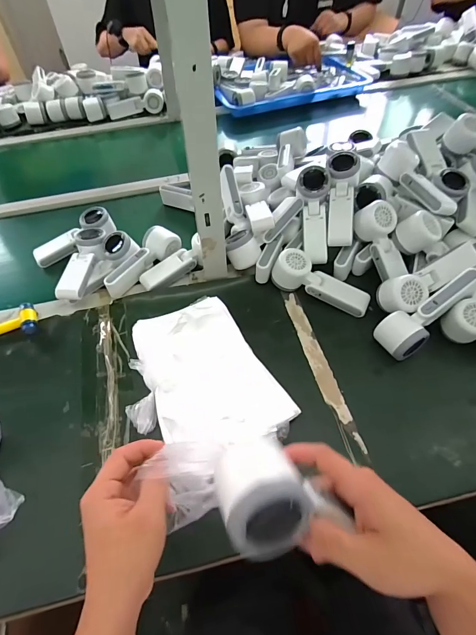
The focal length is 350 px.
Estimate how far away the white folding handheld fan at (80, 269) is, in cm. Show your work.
Edge pixels: (95, 227), (68, 301)
Real size: about 14.4 cm
Size in the image = sqrt((95 - 68)^2 + (301 - 227)^2) = 79 px
Depth = focal length * real size / size in the image = 350 * 14.4 / 79 = 63.8 cm
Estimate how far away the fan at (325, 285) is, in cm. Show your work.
Edge pixels: (275, 261), (367, 308)
Real size: about 17.5 cm
Size in the image = sqrt((367 - 275)^2 + (308 - 261)^2) = 103 px
Depth = focal length * real size / size in the image = 350 * 17.5 / 103 = 59.5 cm
